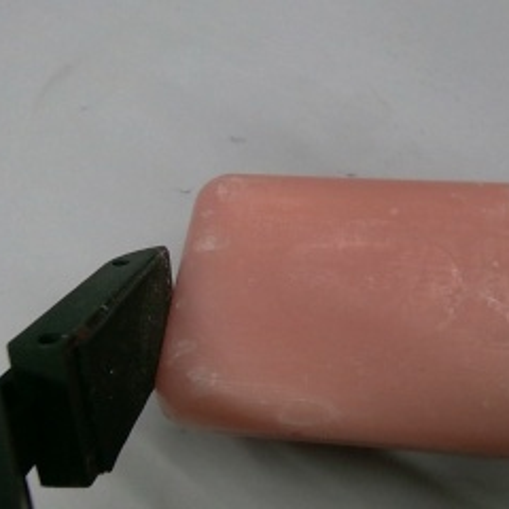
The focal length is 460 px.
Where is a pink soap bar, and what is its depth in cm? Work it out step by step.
Location: (372, 319)
Edge pixels: (367, 443), (386, 181)
Apparent span = √((386 − 367)² + (443 − 181)²) = 263 px
True span ≈ 4.6 cm
Distance = focal length × true span ÷ apparent span = 460 × 4.6 ÷ 263 = 8.0 cm
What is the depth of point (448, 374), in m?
0.070
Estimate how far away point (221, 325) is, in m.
0.076
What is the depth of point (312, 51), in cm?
15.3
